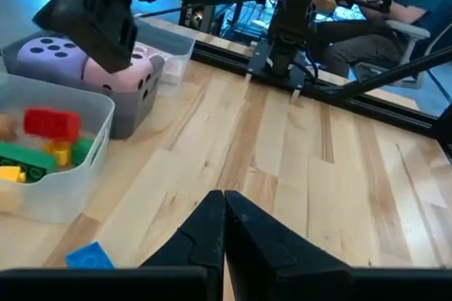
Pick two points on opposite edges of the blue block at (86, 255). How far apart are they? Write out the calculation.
Actual size ≈ 3.7 cm
Opposite edges: (66, 255), (107, 255)
Size in the image = 107 − 66 = 41 px
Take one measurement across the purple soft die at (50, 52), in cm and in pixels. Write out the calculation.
Actual size ≈ 8.6 cm
Opposite edges: (24, 44), (84, 63)
Size in the image = √((84 − 24)² + (63 − 44)²) = 63 px
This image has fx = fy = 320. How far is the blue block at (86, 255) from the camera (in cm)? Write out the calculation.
Depth = focal length × actual size / size in the image = 320 × 3.7 / 41 = 28.9 cm
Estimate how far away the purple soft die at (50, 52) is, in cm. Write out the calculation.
Depth = focal length × actual size / size in the image = 320 × 8.6 / 63 = 43.7 cm
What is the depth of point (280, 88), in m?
0.691
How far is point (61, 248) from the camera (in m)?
0.308
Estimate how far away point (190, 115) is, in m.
0.537
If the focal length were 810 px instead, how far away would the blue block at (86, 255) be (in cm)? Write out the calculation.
Depth = focal length × actual size / size in the image = 810 × 3.7 / 41 = 73.1 cm
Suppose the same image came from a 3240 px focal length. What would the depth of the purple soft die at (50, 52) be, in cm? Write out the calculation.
Depth = focal length × actual size / size in the image = 3240 × 8.6 / 63 = 442.3 cm
